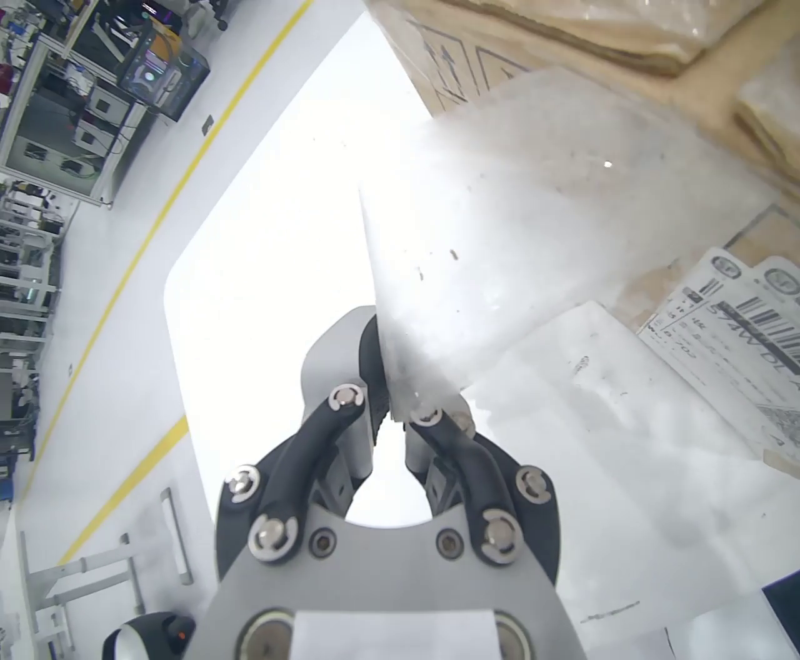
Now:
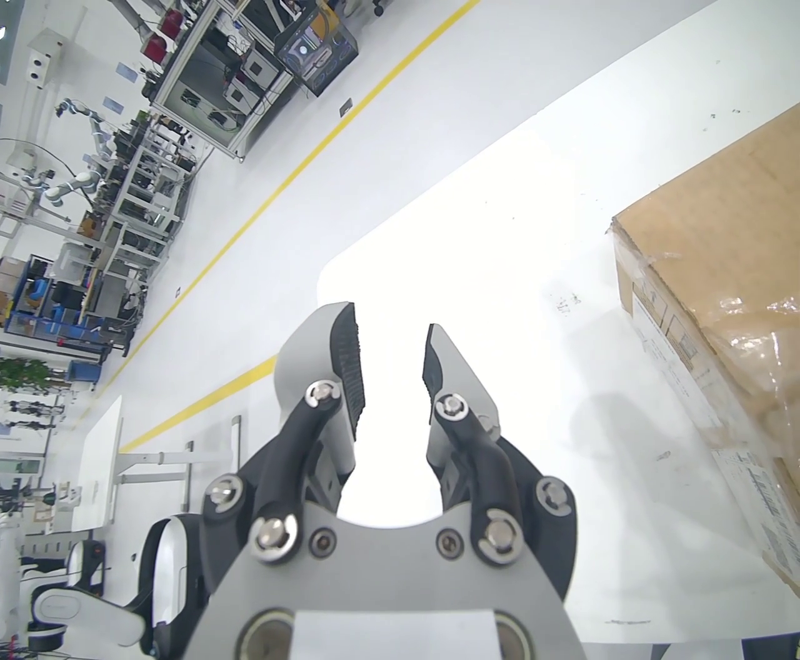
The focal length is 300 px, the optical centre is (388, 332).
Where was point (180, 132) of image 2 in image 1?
[41, 195]
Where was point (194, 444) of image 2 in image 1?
[128, 535]
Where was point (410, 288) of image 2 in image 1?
[257, 266]
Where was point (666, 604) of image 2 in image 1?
[655, 571]
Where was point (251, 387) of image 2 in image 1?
[172, 453]
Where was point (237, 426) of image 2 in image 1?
[168, 500]
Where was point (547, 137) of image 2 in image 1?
[360, 49]
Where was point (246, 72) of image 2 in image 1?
[93, 111]
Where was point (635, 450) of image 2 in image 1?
[546, 370]
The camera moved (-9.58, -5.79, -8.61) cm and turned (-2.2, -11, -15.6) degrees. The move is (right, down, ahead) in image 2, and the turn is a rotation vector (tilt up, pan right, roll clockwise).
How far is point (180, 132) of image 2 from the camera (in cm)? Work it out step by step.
Same point in image 1: (41, 195)
Lens distortion: too large to triangulate
Depth by eye ≈ 411.3 cm
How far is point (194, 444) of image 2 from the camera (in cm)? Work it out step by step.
Same point in image 1: (128, 535)
Lens distortion: too large to triangulate
Depth by eye ≈ 209.2 cm
